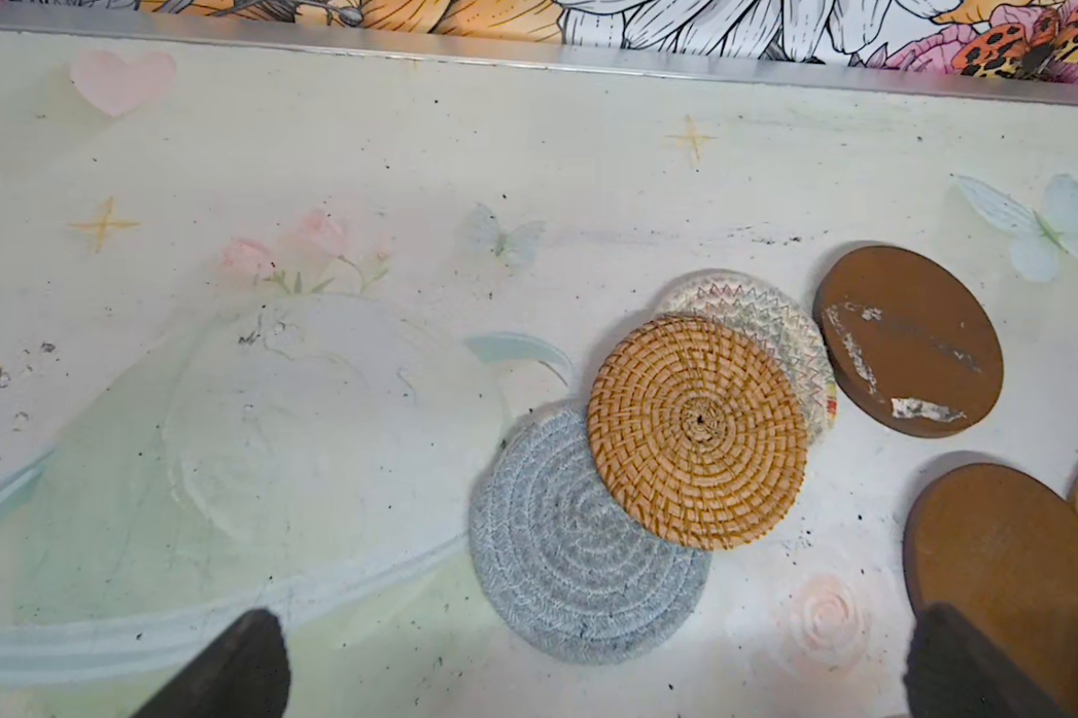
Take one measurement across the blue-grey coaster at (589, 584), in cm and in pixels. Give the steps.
Physical span ≈ 6.6 cm
Edge pixels: (499, 615), (621, 508)
Span in pixels = √((621 - 499)² + (615 - 508)²) = 162 px
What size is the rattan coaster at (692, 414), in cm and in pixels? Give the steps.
Physical span ≈ 10.5 cm
Edge pixels: (622, 504), (774, 362)
Span in pixels = √((774 - 622)² + (504 - 362)²) = 208 px
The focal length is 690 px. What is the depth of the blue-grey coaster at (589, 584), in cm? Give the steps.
Depth = focal length · physical span / span in pixels = 690 · 6.6 / 162 = 28.1 cm
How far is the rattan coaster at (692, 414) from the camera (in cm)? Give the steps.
Depth = focal length · physical span / span in pixels = 690 · 10.5 / 208 = 34.8 cm
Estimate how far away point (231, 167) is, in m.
0.375
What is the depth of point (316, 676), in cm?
26.5
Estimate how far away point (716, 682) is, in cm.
29.2
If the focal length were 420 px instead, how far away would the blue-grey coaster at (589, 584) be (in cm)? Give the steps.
Depth = focal length · physical span / span in pixels = 420 · 6.6 / 162 = 17.1 cm
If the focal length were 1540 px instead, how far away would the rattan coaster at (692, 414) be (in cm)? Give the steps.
Depth = focal length · physical span / span in pixels = 1540 · 10.5 / 208 = 77.7 cm
